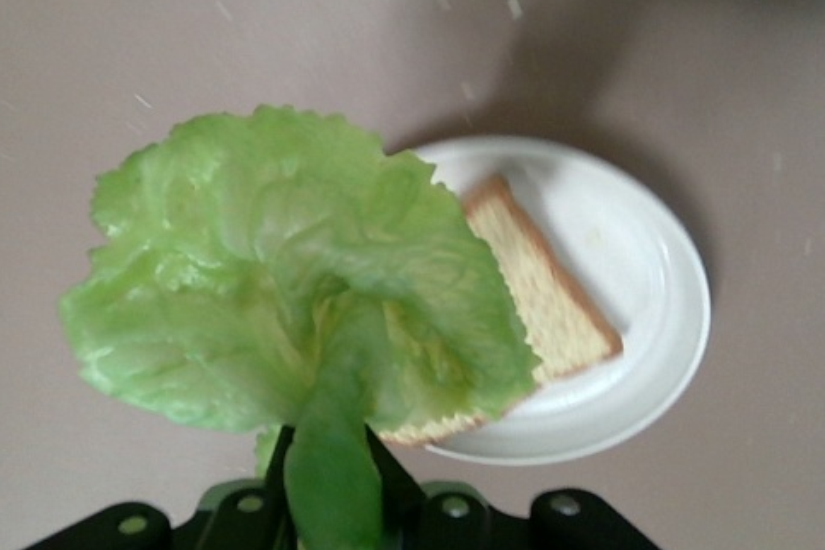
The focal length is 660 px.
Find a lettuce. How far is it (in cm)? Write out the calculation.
Location: (287, 275)
Edges: (127, 159), (428, 419)
Size in pixels = sqrt((428 - 127)^2 + (419 - 159)^2) = 398 px
Actual size ≈ 9.3 cm
Depth = focal length * actual size / size in pixels = 660 * 9.3 / 398 = 15.4 cm
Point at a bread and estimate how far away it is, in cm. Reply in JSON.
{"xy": [573, 339], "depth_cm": 32.4}
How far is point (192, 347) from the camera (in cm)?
13.7
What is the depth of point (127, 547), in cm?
10.4
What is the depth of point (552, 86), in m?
0.287
